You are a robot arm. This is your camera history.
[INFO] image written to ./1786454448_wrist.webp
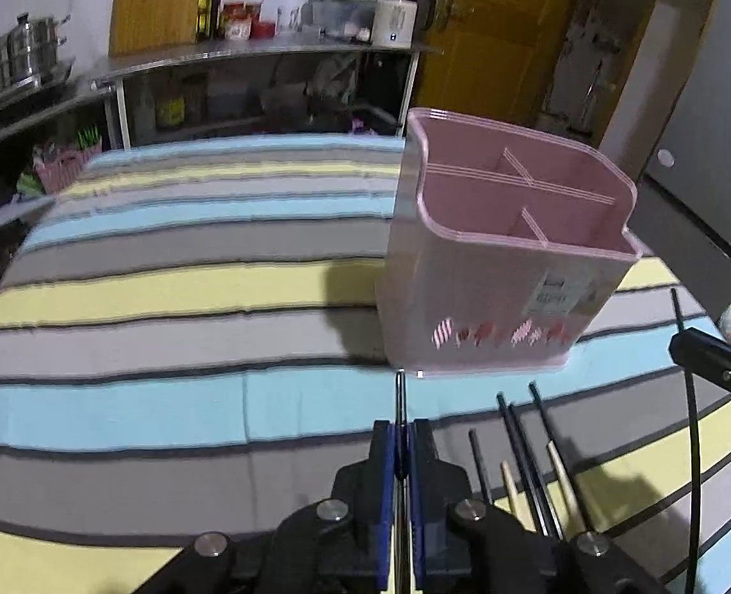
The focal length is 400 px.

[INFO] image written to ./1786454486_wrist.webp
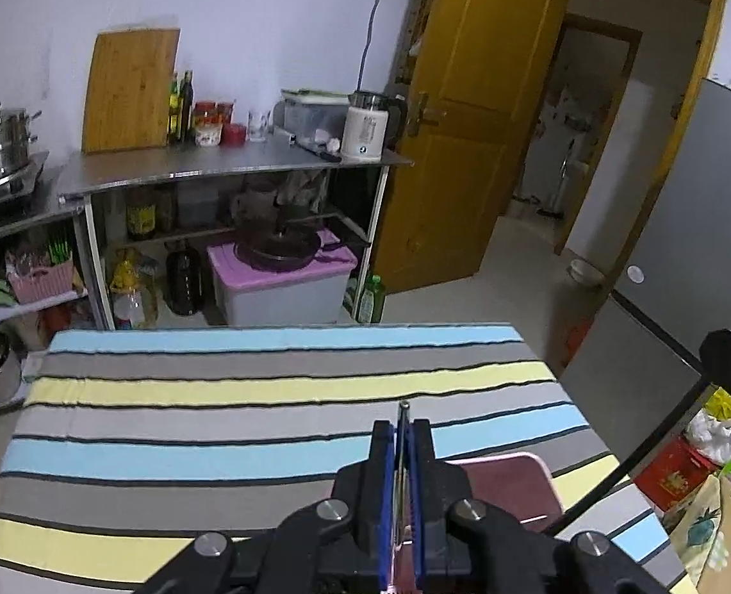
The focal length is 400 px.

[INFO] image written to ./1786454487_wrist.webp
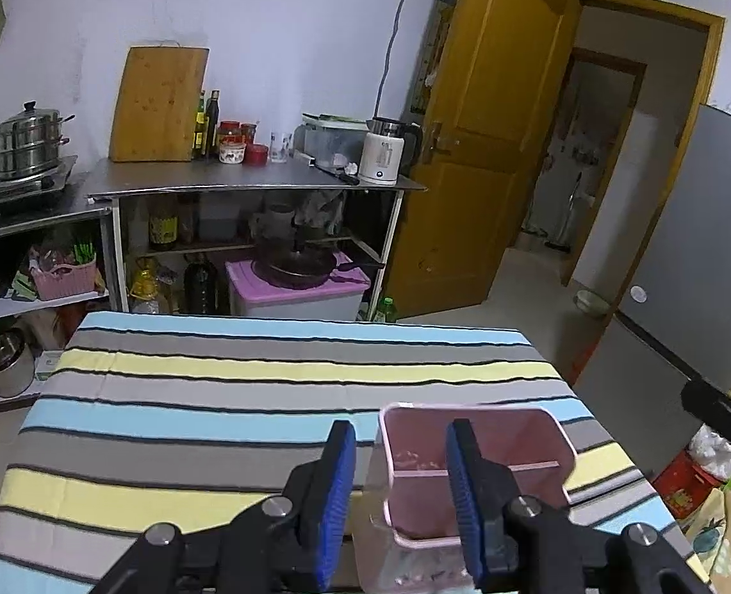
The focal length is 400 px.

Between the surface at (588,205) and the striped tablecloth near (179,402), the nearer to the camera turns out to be the striped tablecloth near (179,402).
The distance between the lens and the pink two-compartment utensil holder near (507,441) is thirty centimetres.
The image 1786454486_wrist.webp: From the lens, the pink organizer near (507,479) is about twenty-seven centimetres away.
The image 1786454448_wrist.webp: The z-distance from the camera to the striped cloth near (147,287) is twenty-eight centimetres.
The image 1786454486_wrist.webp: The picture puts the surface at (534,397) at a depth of fifty-one centimetres.
